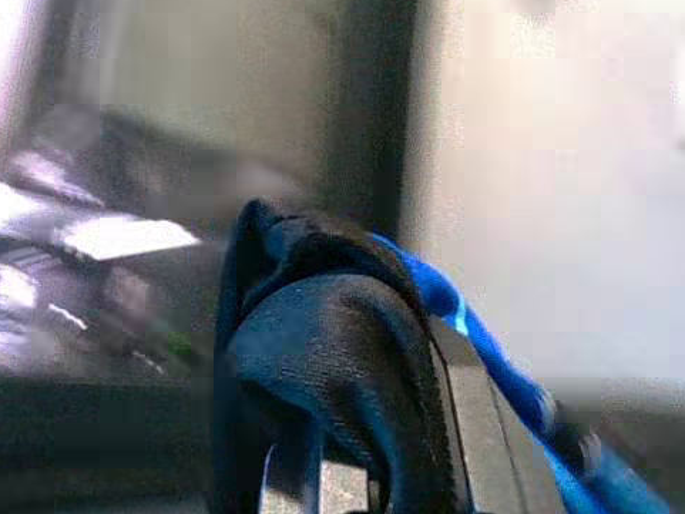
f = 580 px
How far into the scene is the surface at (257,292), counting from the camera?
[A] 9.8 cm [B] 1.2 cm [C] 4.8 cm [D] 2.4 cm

[A] 9.8 cm

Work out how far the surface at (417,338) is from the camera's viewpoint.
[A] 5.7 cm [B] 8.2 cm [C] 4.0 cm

[B] 8.2 cm

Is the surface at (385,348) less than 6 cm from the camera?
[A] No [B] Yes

[A] No

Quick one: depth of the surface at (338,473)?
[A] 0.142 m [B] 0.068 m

[B] 0.068 m

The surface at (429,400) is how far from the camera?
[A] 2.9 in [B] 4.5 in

[A] 2.9 in

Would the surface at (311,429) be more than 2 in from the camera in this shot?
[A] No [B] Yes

[B] Yes

